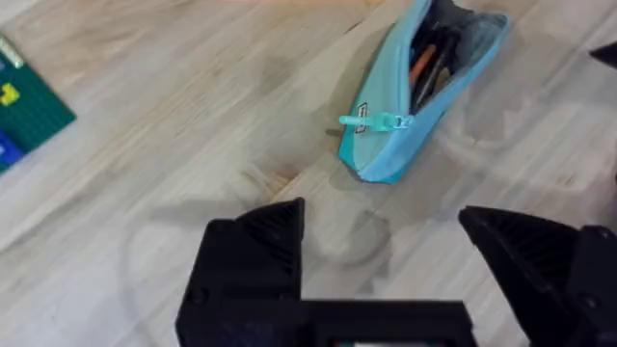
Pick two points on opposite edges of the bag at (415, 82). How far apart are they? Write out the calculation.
Real size ≈ 9.1 cm
Endpoints: (379, 54), (448, 107)
Apparent size = √((448 - 379)² + (107 - 54)²) = 87 px
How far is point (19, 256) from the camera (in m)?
0.331
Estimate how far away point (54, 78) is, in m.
0.357
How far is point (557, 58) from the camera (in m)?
0.481
